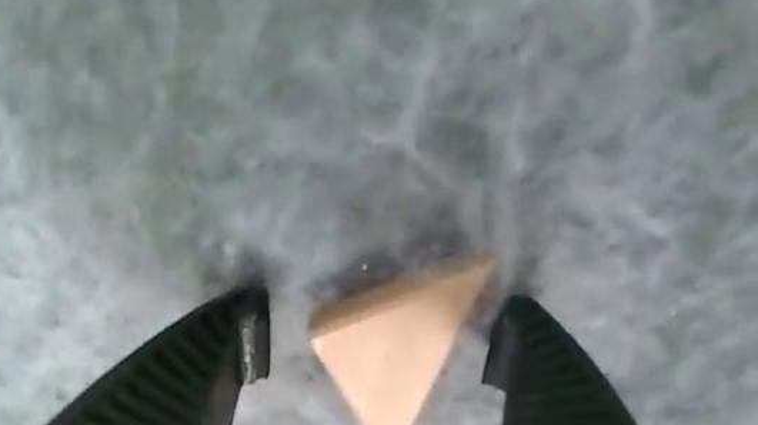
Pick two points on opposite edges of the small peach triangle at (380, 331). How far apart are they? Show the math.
True span: about 2.3 cm
Edges: (331, 306), (444, 365)
Span in pixels = sqrt((444 - 331)^2 + (365 - 306)^2) = 127 px
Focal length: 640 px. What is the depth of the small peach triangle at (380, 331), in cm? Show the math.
Depth = focal length * true span / span in pixels = 640 * 2.3 / 127 = 11.6 cm
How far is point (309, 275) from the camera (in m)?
0.116
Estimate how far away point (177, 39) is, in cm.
10.1
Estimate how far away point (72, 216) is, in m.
0.115
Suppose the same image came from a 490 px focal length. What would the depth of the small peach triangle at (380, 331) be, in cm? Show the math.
Depth = focal length * true span / span in pixels = 490 * 2.3 / 127 = 8.9 cm
